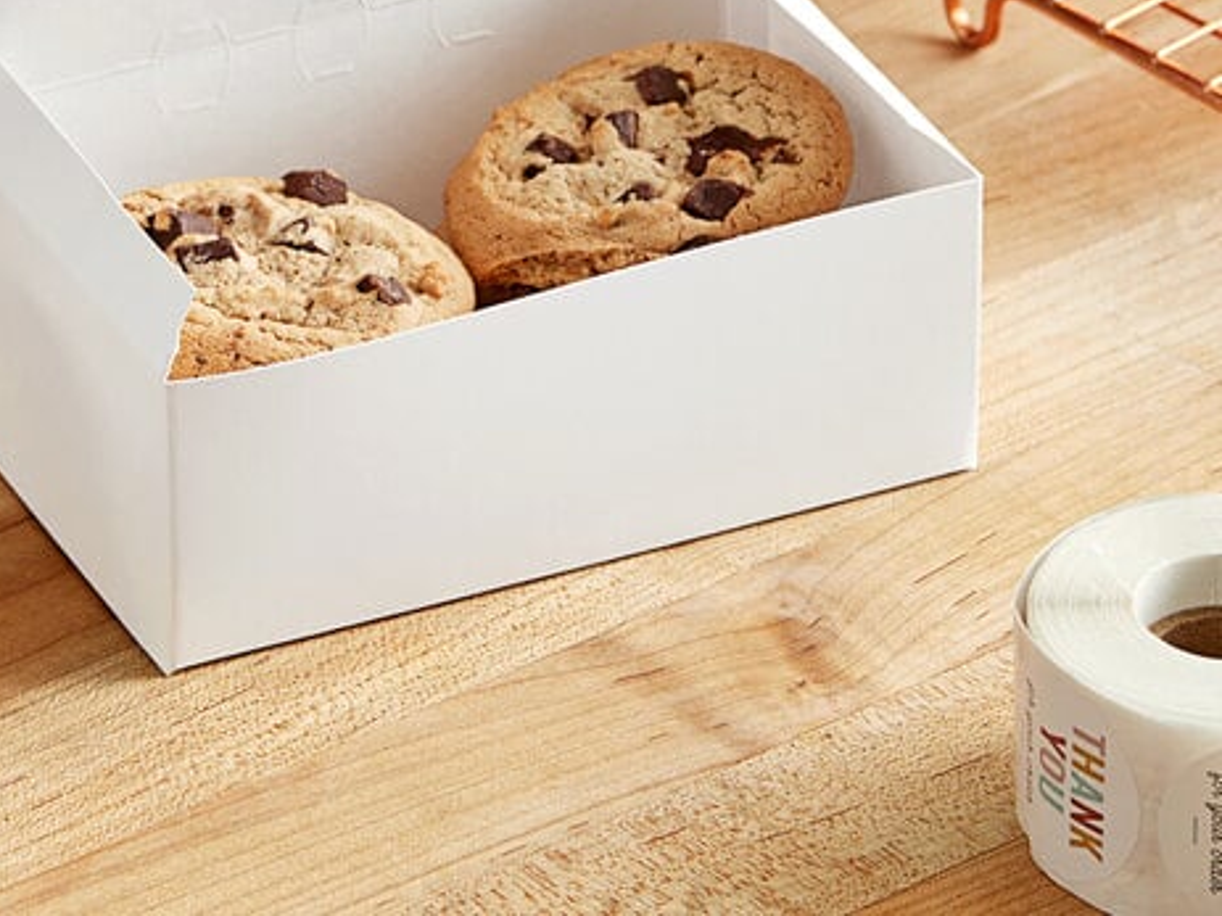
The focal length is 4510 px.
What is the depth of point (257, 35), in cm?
89.9
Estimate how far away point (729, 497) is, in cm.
82.4
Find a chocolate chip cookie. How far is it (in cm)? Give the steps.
Pixel: (645, 164)
Edge pixels: (450, 217), (840, 106)
Size in pixels = sqrt((840 - 450)^2 + (217 - 106)^2) = 405 px
Physical size: about 7.7 cm
Depth = focal length * physical size / size in pixels = 4510 * 7.7 / 405 = 85.7 cm
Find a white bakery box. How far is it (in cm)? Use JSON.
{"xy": [365, 30], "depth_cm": 90.9}
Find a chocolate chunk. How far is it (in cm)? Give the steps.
Pixel: (737, 143)
Edge pixels: (690, 146), (790, 151)
Size in pixels = sqrt((790 - 690)^2 + (151 - 146)^2) = 100 px
Physical size: about 1.9 cm
Depth = focal length * physical size / size in pixels = 4510 * 1.9 / 100 = 85.7 cm
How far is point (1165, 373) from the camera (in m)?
0.855
